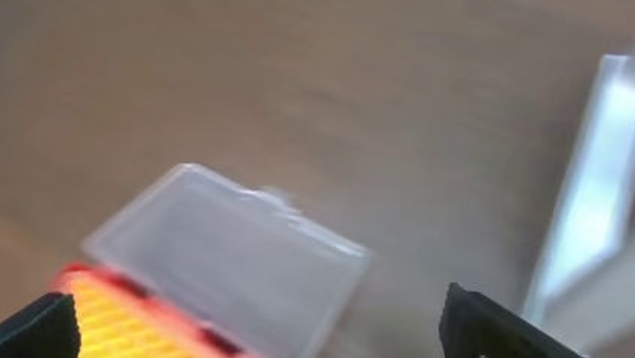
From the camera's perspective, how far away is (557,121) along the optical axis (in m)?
0.301

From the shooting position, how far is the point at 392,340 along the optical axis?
271 millimetres

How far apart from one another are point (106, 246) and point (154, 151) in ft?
0.225

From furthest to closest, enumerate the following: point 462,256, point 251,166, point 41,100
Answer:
point 41,100 > point 251,166 > point 462,256

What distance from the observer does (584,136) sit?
0.285 metres

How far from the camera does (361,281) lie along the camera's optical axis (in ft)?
0.925

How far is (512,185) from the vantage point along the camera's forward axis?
292mm

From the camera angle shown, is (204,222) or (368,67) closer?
(204,222)

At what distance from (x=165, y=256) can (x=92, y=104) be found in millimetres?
129

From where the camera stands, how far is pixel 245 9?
35.3cm

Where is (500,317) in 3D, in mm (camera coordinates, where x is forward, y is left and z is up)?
(88, -30, -23)

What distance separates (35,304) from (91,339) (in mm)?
164

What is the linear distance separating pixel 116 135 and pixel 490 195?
241 mm

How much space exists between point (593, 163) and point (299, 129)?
0.532 ft

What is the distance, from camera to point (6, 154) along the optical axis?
0.333 m

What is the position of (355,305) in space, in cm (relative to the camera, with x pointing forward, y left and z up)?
(27.8, -1.9, -6.9)

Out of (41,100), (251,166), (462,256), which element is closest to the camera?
(462,256)

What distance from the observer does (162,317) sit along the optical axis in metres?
0.226

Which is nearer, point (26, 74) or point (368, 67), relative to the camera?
point (368, 67)

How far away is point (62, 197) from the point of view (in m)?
0.317

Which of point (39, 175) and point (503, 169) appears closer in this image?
point (503, 169)

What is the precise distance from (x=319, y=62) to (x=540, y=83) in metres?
0.136

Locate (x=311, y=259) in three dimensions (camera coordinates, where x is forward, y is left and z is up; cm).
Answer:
(28.8, 0.4, -4.5)
